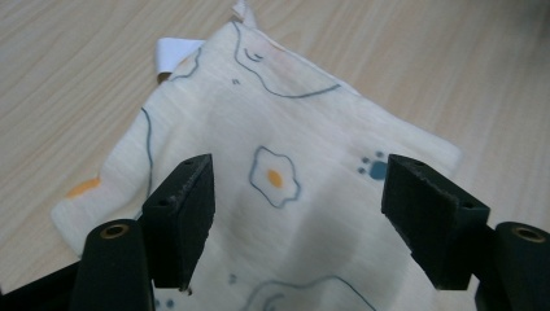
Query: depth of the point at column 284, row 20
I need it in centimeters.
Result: 19.8 centimeters
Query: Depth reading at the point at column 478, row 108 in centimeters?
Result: 16.5 centimeters
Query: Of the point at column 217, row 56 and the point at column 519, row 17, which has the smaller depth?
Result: The point at column 217, row 56
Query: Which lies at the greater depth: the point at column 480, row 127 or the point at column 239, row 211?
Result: The point at column 480, row 127
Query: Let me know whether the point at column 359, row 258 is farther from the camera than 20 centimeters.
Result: No
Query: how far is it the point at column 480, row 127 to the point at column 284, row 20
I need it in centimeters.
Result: 14.1 centimeters
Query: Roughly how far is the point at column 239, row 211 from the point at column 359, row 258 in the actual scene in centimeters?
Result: 6.1 centimeters
